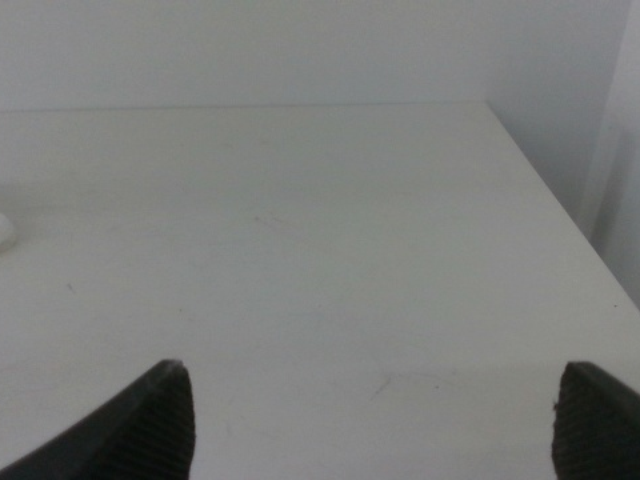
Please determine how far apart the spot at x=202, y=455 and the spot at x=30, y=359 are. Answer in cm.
Around 11.6 cm
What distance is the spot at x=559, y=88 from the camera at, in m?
Around 0.638 m
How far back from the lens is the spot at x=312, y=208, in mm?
Around 447 mm
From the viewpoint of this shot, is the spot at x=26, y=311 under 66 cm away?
Yep
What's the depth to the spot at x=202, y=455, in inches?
Around 10.5 in
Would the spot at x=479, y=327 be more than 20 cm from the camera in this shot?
Yep
